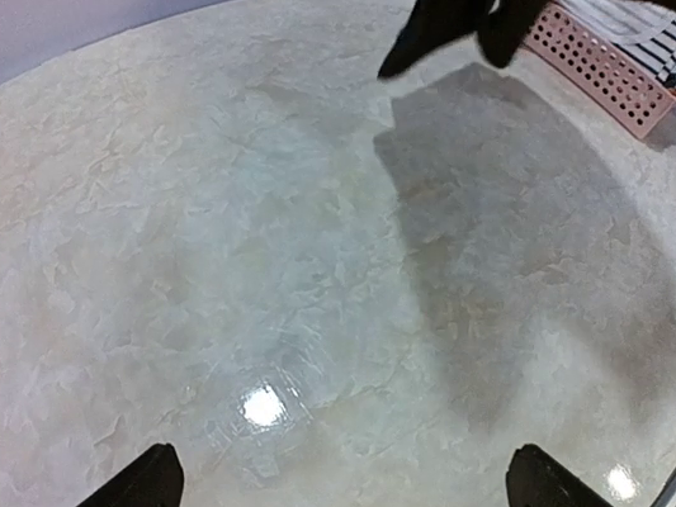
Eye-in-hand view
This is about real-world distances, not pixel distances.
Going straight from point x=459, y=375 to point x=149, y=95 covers 377 mm.
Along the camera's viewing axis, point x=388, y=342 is 284 mm out.
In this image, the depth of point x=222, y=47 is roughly 432 mm.
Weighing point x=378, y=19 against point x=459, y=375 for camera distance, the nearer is point x=459, y=375.
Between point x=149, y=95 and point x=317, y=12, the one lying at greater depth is point x=317, y=12.
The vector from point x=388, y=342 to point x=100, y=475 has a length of 209 mm.
